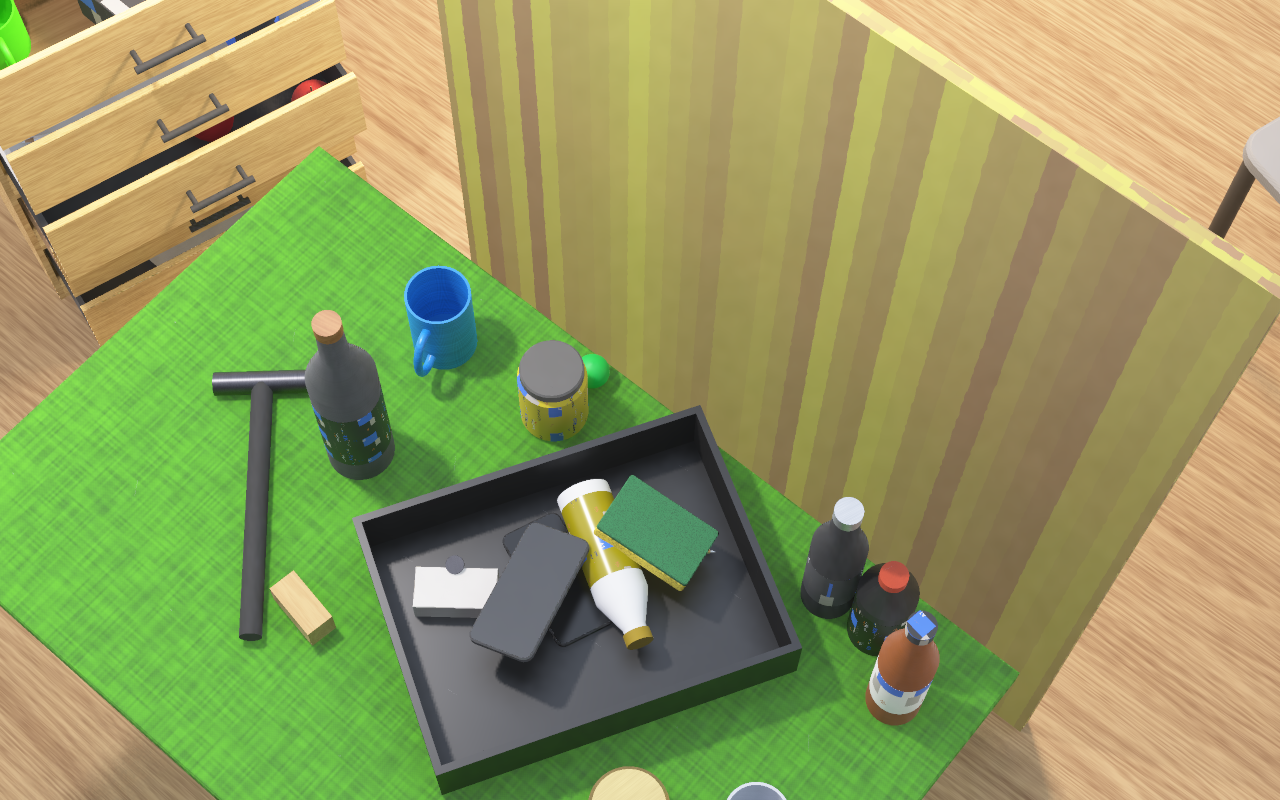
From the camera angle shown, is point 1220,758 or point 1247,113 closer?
point 1220,758

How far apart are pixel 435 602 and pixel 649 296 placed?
698mm

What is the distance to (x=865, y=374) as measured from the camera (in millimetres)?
2434

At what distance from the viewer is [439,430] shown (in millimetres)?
2279

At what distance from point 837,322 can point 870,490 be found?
1.206 ft

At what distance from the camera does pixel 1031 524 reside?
242.4cm

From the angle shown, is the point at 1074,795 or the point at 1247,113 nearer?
the point at 1074,795

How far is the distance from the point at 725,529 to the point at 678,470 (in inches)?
3.47

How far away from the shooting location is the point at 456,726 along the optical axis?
212.4 cm

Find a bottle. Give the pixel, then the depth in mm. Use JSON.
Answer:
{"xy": [881, 605], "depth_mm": 2057}

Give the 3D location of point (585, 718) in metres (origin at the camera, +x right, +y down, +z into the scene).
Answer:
(-0.056, 0.327, 2.054)

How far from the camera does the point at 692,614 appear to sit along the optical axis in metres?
2.181

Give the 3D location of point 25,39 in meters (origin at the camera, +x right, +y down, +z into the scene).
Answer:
(-0.827, -0.485, 2.696)

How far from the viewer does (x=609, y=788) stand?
2063 millimetres

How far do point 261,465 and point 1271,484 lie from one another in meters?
1.663

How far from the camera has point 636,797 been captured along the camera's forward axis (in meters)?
2.059

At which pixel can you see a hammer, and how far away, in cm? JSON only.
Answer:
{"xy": [257, 480], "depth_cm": 222.2}

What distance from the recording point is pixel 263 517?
2208 mm

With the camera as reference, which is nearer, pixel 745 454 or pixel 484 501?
pixel 484 501
